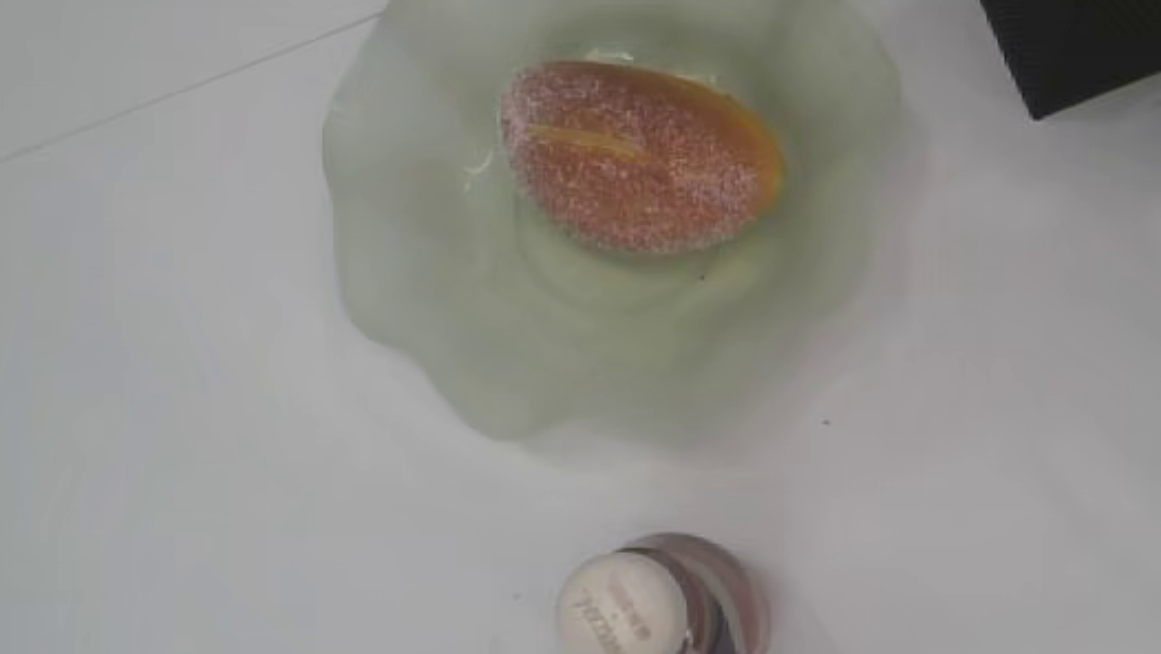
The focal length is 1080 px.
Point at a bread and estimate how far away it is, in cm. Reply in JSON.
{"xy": [645, 162], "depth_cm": 39.1}
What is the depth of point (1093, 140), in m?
0.42
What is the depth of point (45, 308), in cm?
50.9
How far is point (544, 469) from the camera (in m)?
0.45
